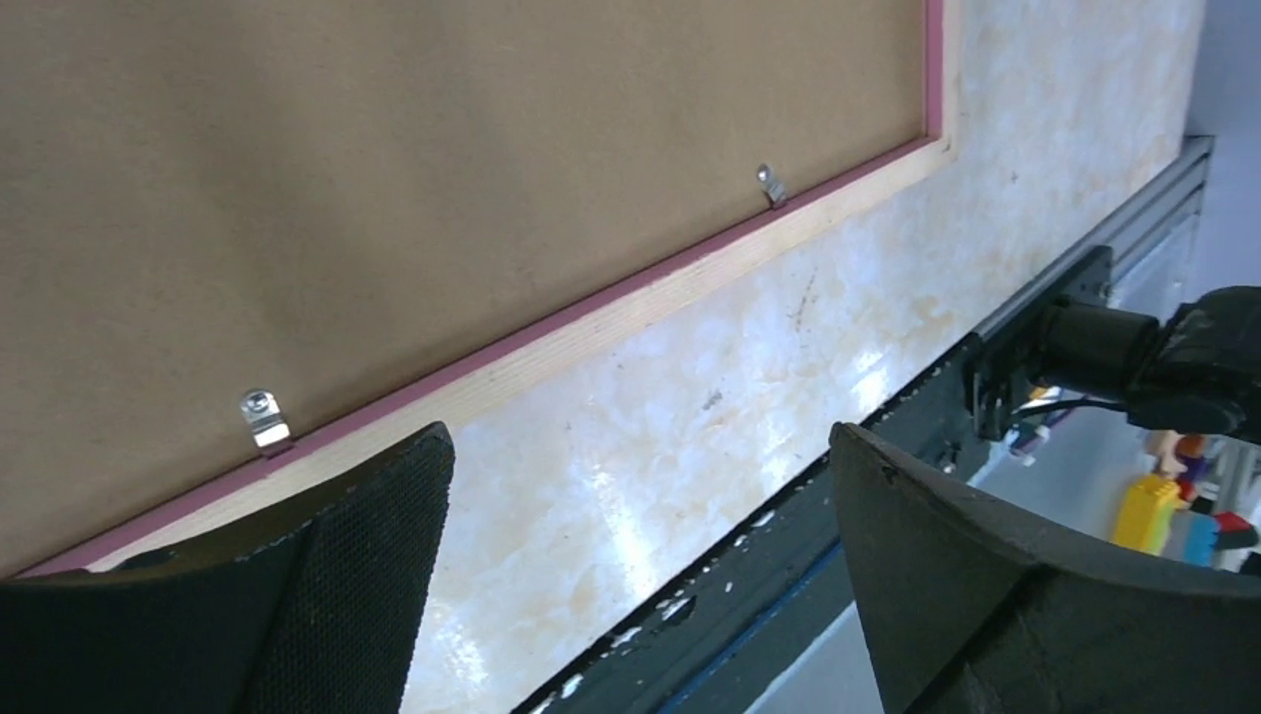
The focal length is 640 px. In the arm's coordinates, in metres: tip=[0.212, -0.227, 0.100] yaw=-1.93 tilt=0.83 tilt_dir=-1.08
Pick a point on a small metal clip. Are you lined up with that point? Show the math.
Small metal clip: at (260, 408)
Going straight down, the gripper lands at: (489, 355)
Gap right in the image ≈ -0.069 m
Gap up in the image ≈ -0.004 m
Image right, in the arm's axes = (cos(yaw), sin(yaw)) = (cos(-1.93), sin(-1.93)) = (-0.352, -0.936)
Image up, in the arm's axes = (-sin(yaw), cos(yaw)) = (0.936, -0.352)
Move = gap right × image right + gap up × image up = -0.069 × (-0.352, -0.936) + (-0.004) × (0.936, -0.352) = (0.021, 0.066) m
New position = tip + move = (0.212, -0.227) + (0.021, 0.066) = (0.233, -0.161) m
Distance to move = √(0.021² + 0.066²) = 0.069 m
Lined up (within 0.02 m)? 0.069 ≥ 0.02, so no
